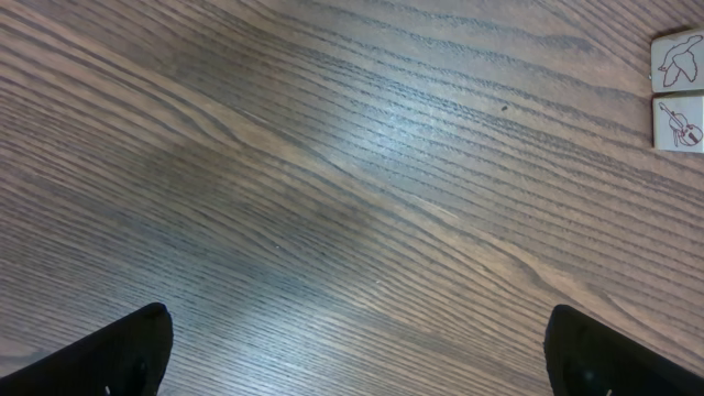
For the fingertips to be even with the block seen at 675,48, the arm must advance 13.3 centimetres.
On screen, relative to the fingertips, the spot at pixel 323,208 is higher.
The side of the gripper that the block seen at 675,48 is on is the right.
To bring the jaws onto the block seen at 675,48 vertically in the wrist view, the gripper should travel 6.1 centimetres up.
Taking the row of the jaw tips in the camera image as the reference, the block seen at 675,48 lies above it.
